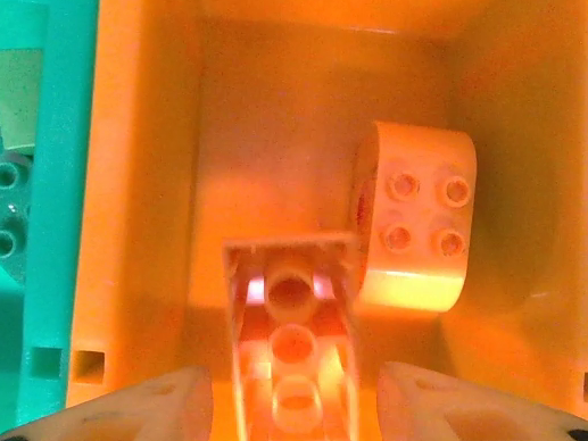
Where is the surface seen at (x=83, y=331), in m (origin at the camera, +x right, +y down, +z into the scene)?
(-0.045, 0.024, 0.094)

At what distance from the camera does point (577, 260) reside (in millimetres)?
103

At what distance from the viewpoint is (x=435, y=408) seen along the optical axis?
0.070 m

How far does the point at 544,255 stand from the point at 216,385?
0.395 ft

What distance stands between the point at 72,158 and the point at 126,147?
0.012 m

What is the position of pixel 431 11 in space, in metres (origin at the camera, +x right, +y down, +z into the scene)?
(0.048, -0.074, 0.155)

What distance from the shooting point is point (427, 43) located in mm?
175

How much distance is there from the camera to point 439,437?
0.062 meters

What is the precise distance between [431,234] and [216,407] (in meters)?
0.092

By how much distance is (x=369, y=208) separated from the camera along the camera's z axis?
14.1 cm

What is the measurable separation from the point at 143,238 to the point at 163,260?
0.073ft

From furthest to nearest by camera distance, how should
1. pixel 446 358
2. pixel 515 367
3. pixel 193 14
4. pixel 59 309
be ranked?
pixel 446 358
pixel 193 14
pixel 515 367
pixel 59 309

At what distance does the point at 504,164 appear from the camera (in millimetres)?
135

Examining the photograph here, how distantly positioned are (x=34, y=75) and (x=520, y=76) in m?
0.149

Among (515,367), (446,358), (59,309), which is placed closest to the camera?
(59,309)

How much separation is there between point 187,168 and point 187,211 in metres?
0.016

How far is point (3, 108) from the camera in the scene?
13.7 cm

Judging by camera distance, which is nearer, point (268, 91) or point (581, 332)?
point (581, 332)

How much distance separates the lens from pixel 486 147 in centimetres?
14.7

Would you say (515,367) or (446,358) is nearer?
(515,367)

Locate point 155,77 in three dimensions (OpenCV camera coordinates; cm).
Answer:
(-3.4, -3.5, 10.7)

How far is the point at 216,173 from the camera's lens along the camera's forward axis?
0.557 ft
